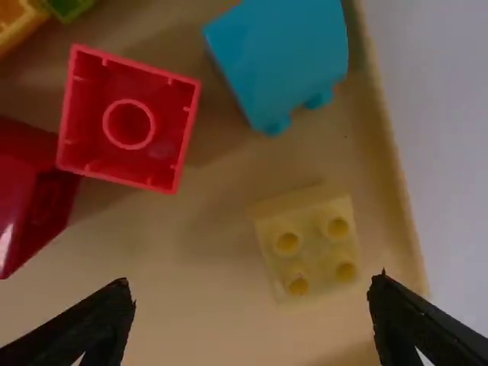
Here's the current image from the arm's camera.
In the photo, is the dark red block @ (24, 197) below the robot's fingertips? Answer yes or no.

no

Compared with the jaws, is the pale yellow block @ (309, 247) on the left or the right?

right

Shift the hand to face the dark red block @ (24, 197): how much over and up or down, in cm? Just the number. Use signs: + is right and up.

(-5.6, +3.8)

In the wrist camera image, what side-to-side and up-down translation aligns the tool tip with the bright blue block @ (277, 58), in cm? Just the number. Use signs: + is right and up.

(+0.6, +6.9)

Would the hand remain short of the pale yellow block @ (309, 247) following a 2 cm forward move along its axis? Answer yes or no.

no

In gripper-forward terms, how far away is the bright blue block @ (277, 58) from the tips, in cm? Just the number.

1.0

